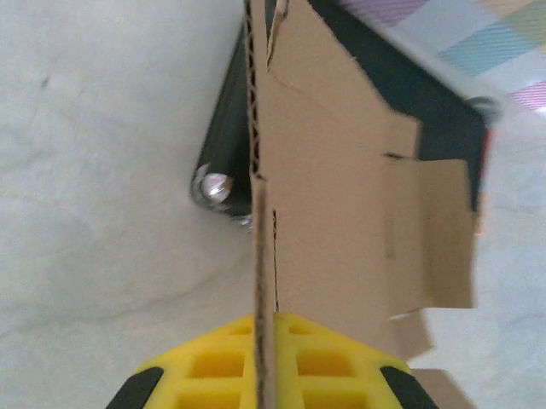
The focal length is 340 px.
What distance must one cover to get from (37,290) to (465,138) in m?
0.411

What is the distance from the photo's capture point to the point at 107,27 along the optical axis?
0.256m

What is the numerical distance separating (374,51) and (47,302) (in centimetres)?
32.8

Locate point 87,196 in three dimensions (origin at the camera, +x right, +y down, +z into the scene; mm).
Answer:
(-131, -7, 240)

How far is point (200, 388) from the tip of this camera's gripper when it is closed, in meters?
0.037

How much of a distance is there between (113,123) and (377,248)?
0.231 m

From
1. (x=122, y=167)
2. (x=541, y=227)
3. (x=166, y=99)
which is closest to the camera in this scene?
(x=122, y=167)

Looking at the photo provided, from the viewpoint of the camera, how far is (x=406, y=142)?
30.8cm

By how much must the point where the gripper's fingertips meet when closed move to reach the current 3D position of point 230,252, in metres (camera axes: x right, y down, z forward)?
(-0.033, 0.005, 0.196)

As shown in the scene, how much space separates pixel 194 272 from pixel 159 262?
0.098 feet

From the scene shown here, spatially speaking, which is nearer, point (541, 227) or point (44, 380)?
point (44, 380)

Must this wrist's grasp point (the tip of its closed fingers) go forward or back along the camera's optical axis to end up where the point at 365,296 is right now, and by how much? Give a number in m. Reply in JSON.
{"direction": "forward", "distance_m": 0.169}

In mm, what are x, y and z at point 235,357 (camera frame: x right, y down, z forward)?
(-7, 32, 71)

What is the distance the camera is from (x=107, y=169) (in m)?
0.248

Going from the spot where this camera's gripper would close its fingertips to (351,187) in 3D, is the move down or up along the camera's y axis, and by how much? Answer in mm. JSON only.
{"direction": "up", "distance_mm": 49}

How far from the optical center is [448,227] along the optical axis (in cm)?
30.9

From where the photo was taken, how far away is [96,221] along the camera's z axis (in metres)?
0.242

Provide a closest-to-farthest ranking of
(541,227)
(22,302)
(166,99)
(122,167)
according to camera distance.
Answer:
(22,302) → (122,167) → (166,99) → (541,227)

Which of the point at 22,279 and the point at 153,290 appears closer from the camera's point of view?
the point at 22,279

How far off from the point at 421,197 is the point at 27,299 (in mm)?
330

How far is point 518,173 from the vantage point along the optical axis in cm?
53.5

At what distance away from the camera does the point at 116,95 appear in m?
0.255

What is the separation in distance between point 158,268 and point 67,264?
6.2 cm

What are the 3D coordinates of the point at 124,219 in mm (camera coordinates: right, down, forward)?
(-108, 10, 251)

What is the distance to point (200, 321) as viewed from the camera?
27.2 centimetres

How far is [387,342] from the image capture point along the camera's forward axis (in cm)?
27.5

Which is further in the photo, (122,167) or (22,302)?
(122,167)
